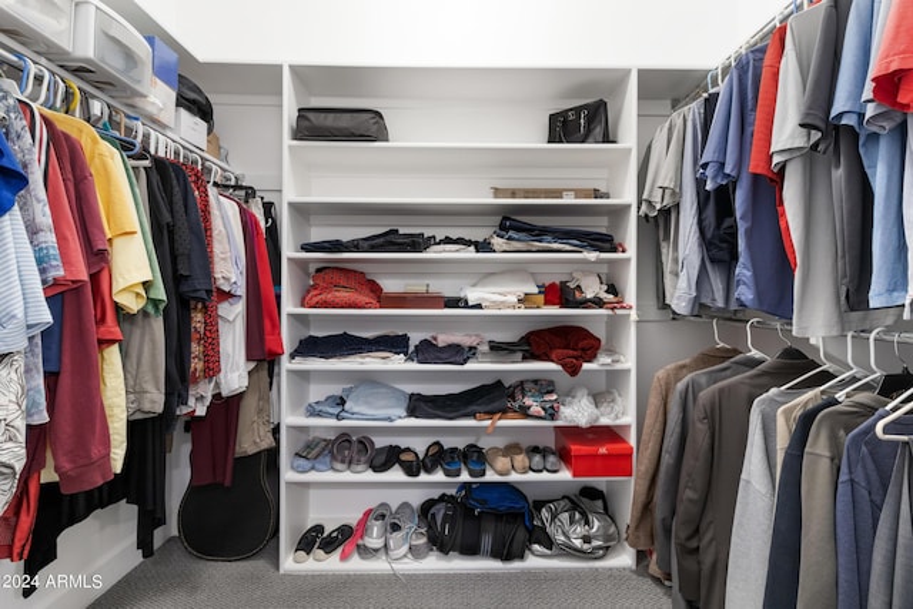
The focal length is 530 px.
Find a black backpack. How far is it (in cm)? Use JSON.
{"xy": [480, 522], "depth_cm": 223.6}
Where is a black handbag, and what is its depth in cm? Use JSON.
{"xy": [340, 124], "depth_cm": 219.9}
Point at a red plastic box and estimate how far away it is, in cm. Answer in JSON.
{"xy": [594, 451], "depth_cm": 217.6}
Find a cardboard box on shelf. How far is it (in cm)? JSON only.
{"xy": [547, 193], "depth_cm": 228.7}
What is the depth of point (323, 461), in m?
2.249
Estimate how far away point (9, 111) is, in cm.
125.7
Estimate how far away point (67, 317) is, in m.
1.325
